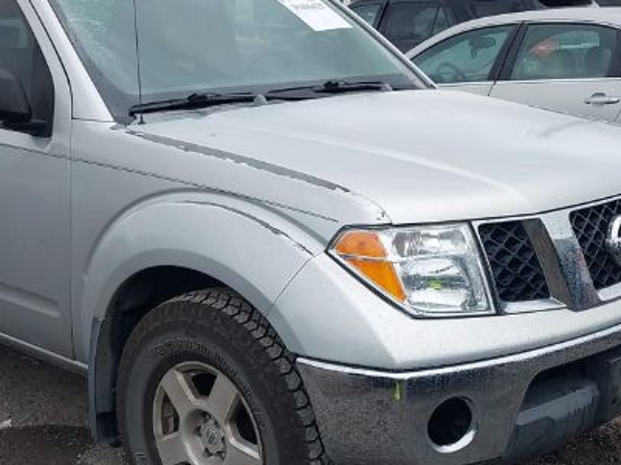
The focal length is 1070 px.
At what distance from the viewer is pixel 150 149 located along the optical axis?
3.19m

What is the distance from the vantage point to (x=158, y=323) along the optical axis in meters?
3.09

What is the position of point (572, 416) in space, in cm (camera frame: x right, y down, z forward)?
(70, 50, 289)

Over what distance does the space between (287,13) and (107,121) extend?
1.13m

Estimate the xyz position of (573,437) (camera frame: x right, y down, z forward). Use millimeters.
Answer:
(741, 579, 3017)

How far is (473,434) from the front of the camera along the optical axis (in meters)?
2.71

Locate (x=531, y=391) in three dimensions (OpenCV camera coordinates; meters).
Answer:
(0.59, 0.43, 2.87)

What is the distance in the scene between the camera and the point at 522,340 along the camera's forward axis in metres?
2.74

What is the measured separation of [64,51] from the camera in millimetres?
3495

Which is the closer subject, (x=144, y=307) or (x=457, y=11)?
(x=144, y=307)

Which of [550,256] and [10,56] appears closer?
[550,256]

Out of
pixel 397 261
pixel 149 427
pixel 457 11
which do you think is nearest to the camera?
pixel 397 261

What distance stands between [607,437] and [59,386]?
237 centimetres

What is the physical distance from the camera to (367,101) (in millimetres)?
3747

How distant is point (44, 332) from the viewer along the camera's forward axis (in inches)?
144

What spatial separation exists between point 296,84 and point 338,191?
46.5 inches

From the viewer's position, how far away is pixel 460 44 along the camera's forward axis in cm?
839

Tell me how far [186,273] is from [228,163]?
380mm

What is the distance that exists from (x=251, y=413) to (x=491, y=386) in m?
0.65

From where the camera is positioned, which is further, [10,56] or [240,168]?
[10,56]

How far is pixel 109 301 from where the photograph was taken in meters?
3.27

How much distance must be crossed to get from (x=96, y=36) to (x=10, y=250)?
79 cm

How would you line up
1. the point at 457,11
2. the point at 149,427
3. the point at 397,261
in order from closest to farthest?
1. the point at 397,261
2. the point at 149,427
3. the point at 457,11
